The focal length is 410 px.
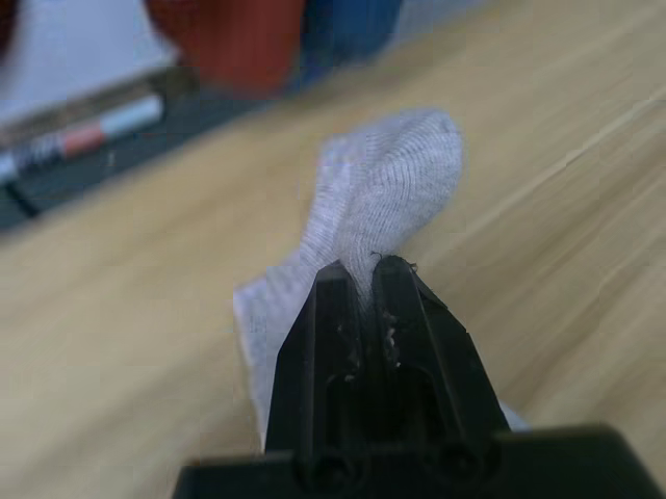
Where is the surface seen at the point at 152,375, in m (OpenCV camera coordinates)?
(-0.066, 0.045, 0.147)

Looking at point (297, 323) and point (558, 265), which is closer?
point (297, 323)

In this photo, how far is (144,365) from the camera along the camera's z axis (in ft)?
0.486

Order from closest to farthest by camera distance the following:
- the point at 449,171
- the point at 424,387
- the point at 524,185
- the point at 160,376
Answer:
1. the point at 424,387
2. the point at 449,171
3. the point at 160,376
4. the point at 524,185

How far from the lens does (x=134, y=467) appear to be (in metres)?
0.134

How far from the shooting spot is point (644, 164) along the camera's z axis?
0.701ft

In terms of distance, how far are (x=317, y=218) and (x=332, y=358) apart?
6.5cm

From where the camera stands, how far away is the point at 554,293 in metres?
0.176

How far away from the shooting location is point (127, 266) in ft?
0.548

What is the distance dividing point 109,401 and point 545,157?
0.736ft

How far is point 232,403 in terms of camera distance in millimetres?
144

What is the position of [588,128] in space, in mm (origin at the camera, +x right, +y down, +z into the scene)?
(138, -67, 222)

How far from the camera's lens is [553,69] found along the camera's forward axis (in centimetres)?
24.1

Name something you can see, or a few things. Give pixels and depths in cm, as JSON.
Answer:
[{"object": "grey sock", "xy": [385, 199], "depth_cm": 9.7}]

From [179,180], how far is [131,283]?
5.2 cm

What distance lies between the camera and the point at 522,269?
0.180 meters

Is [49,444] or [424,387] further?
[49,444]
